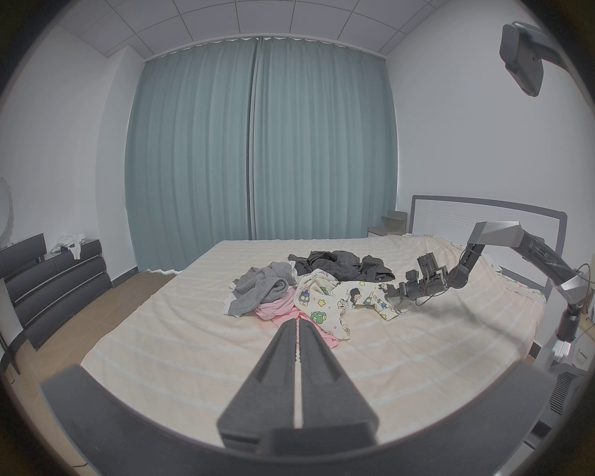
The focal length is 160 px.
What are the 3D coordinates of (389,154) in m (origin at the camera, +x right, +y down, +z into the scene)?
(1.141, -1.023, 1.660)

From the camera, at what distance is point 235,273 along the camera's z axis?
0.78m

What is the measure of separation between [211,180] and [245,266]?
42.75 inches

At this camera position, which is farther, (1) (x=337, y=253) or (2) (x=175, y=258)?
(2) (x=175, y=258)

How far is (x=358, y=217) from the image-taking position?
5.772ft

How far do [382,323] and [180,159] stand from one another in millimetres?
2056

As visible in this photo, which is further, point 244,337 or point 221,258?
point 221,258

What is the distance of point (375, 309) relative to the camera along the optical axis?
0.49 meters

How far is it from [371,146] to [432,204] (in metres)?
0.93

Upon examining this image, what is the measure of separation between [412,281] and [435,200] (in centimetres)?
127.2

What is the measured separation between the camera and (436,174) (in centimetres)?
113.7

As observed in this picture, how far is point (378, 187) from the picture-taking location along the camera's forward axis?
1.77 metres

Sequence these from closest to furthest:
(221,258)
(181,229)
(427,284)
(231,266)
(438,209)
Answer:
1. (427,284)
2. (231,266)
3. (221,258)
4. (438,209)
5. (181,229)

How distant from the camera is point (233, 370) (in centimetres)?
28.4

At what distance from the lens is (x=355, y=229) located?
179.1 cm

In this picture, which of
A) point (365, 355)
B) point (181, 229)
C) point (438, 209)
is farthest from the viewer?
point (181, 229)

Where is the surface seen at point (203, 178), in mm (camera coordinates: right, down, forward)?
(-942, -599, 1434)

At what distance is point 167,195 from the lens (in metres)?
1.41

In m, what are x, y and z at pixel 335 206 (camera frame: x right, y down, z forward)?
(0.430, -0.336, 1.691)

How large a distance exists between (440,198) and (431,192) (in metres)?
0.14

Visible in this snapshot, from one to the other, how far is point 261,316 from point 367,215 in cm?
177.7

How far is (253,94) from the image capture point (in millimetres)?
1278

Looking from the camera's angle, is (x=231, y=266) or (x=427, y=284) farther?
(x=231, y=266)
